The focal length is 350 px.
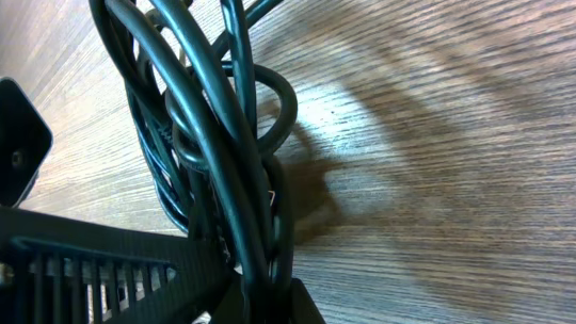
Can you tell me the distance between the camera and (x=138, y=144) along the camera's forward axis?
0.253m

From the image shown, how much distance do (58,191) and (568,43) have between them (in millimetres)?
428

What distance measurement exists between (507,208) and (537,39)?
5.1 centimetres

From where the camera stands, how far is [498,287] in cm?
11.0

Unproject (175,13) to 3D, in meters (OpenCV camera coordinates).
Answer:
(-0.024, -0.032, 0.073)

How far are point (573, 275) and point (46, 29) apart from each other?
0.519 metres

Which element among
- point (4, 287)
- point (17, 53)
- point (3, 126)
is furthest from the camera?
point (17, 53)

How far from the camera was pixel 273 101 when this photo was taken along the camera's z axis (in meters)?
0.169

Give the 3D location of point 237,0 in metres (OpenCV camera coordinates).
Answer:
(-0.014, -0.045, 0.096)

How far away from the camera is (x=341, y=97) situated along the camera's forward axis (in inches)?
5.74

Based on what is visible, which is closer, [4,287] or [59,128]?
[4,287]

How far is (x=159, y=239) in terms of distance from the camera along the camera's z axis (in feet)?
0.363

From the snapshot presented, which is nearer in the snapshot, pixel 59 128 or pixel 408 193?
pixel 408 193

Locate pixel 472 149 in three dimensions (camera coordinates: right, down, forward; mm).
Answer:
(60, -4, 115)

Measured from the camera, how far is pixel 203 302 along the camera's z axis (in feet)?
0.348

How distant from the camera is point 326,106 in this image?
5.91 inches

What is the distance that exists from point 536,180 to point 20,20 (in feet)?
2.077

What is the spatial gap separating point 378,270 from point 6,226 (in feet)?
0.407

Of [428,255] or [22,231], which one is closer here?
[22,231]

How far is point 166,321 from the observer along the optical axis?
97 mm

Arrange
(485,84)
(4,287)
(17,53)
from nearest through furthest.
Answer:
(4,287), (485,84), (17,53)

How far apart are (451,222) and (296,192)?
2.60 inches

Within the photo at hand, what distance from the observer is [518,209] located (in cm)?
10.7
